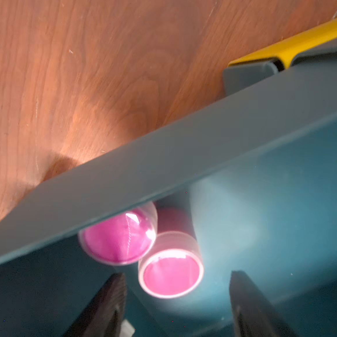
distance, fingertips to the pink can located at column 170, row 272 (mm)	5
